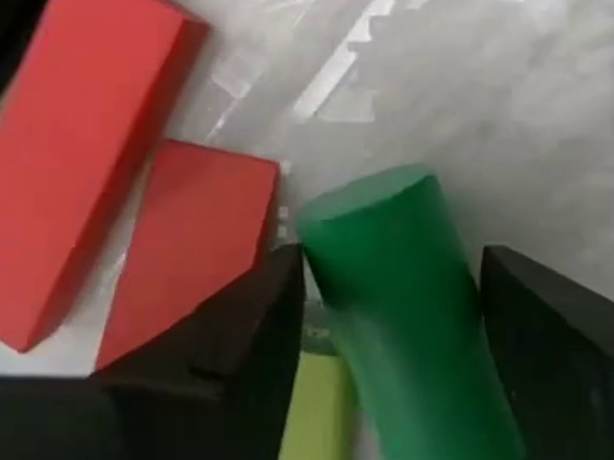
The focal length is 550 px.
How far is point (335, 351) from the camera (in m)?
0.122
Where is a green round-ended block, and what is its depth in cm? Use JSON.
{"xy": [376, 225], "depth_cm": 9.6}
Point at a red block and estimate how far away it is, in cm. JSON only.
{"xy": [113, 46], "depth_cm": 11.2}
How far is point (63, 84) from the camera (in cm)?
11.5
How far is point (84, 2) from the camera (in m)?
0.111
